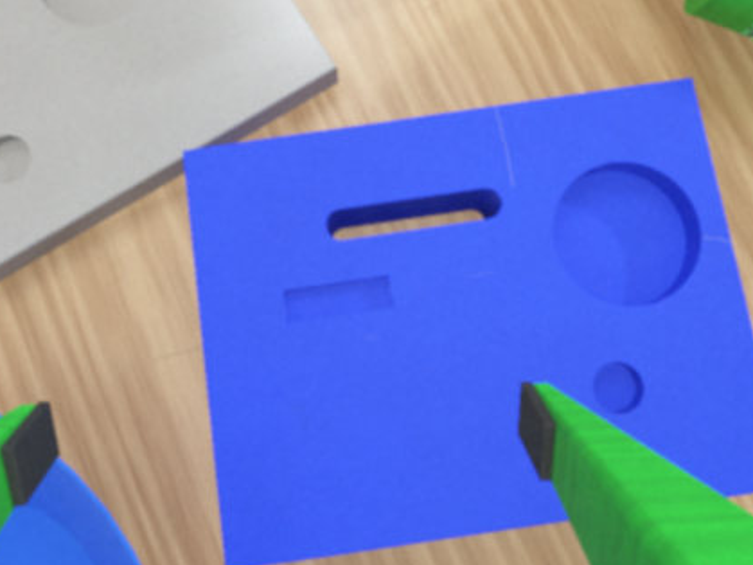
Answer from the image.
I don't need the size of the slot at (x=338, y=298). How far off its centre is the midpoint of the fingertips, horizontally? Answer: ~0.027 m
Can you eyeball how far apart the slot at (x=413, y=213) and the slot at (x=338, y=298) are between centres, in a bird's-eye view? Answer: ~0.030 m
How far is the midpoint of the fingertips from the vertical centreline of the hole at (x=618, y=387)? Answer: ~0.077 m
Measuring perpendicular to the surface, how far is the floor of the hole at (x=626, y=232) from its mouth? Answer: ~0.008 m
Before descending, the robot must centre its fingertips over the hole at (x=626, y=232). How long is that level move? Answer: ~0.092 m
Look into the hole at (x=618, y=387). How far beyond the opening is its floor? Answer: ~0.006 m
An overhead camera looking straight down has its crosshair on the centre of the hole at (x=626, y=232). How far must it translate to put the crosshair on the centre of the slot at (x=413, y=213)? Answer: ~0.056 m
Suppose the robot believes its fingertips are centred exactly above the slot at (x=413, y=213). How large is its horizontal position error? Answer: ~0.055 m
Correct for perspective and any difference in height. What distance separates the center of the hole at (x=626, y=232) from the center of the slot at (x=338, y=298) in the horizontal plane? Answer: ~0.077 m
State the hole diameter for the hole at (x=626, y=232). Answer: ~0.039 m
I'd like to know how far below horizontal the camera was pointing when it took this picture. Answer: ~83°
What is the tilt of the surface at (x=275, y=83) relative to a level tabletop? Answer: ~0°
